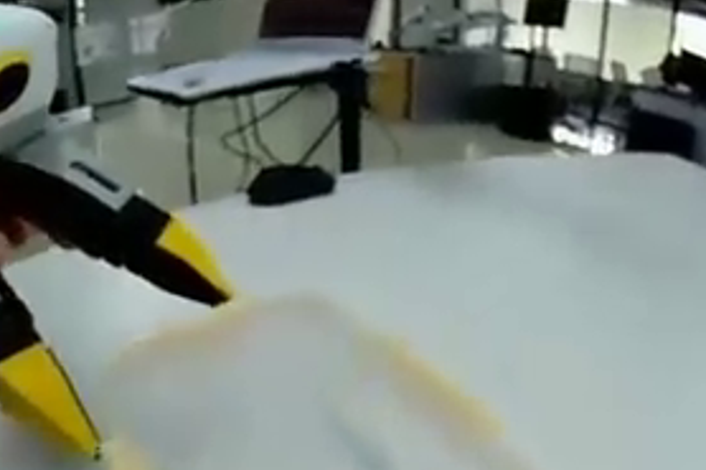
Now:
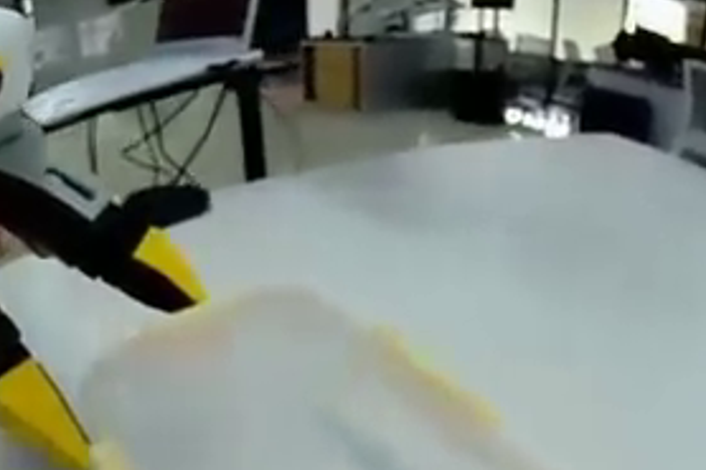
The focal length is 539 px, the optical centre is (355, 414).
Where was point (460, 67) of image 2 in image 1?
[510, 83]
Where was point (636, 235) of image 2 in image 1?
[702, 240]
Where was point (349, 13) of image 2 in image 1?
[400, 24]
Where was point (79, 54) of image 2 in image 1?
[130, 51]
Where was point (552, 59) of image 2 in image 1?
[599, 79]
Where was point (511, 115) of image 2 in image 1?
[558, 133]
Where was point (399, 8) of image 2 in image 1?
[451, 22]
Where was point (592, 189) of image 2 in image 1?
[661, 201]
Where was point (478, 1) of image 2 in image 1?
[530, 18]
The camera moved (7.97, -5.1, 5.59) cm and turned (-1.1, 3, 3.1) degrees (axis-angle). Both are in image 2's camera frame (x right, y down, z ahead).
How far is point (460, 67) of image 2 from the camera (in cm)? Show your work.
In image 1: (510, 83)
Lens distortion: too large to triangulate
Estimated depth ≈ 428.4 cm
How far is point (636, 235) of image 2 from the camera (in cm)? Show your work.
In image 1: (702, 240)
Lens distortion: too large to triangulate
Estimated depth ≈ 45.4 cm
